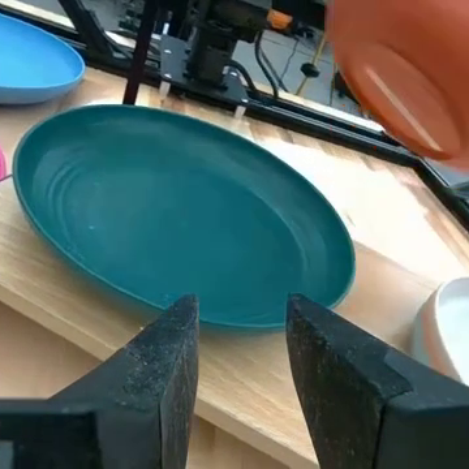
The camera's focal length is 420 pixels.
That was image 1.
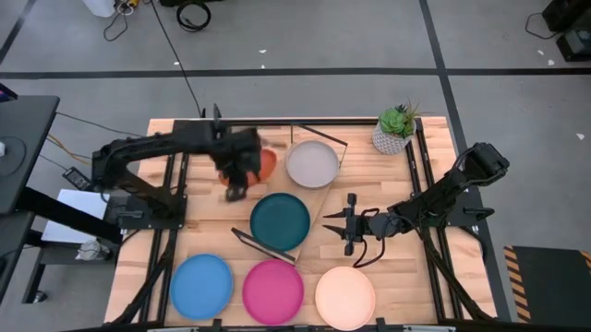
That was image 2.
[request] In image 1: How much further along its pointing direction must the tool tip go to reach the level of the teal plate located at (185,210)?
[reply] 17.7 cm.
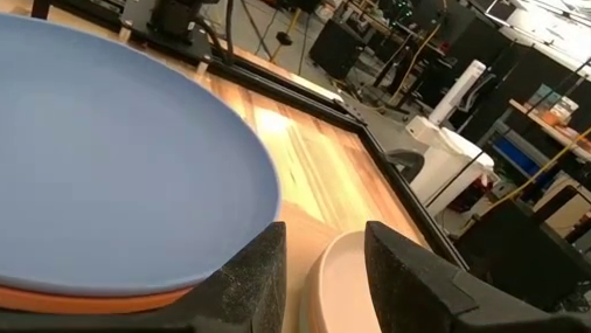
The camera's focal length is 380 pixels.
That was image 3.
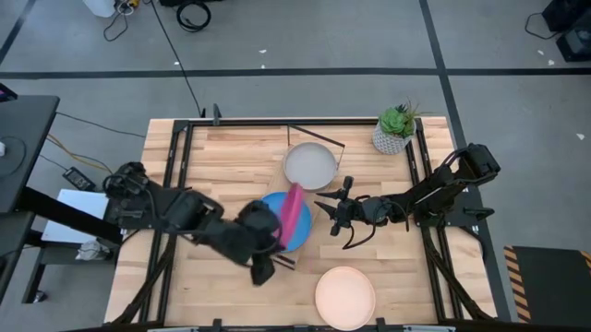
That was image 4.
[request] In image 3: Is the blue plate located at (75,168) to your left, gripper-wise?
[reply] Yes.
